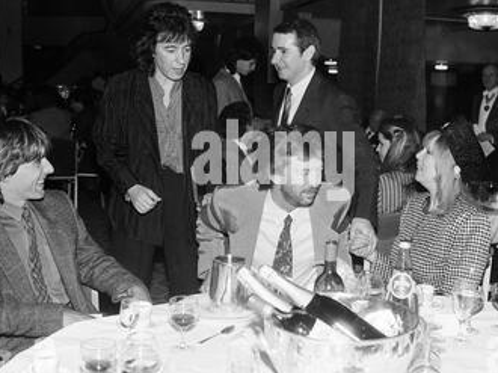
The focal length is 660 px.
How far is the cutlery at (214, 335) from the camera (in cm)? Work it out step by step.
Edge pixels: (197, 342), (235, 326)
Actual size ≈ 10.6 cm
Size in the image = √((235 - 197)² + (342 - 326)²) = 41 px
Distance from the camera = focal length × actual size / size in the image = 660 × 10.6 / 41 = 170.6 cm
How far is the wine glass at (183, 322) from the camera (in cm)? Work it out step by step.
Edge pixels: (183, 295), (183, 348)
Actual size ≈ 13.1 cm
Size in the image = 348 - 295 = 53 px
Distance from the camera = focal length × actual size / size in the image = 660 × 13.1 / 53 = 163.1 cm
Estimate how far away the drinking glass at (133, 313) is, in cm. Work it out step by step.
Edge pixels: (118, 314), (151, 314)
Actual size ≈ 8.4 cm
Size in the image = 151 - 118 = 33 px
Distance from the camera = focal length × actual size / size in the image = 660 × 8.4 / 33 = 168.0 cm
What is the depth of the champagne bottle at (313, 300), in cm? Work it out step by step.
Edge pixels: (258, 269), (380, 339)
Actual size ≈ 29.2 cm
Size in the image = √((380 - 258)² + (339 - 269)²) = 141 px
Distance from the camera = focal length × actual size / size in the image = 660 × 29.2 / 141 = 136.7 cm
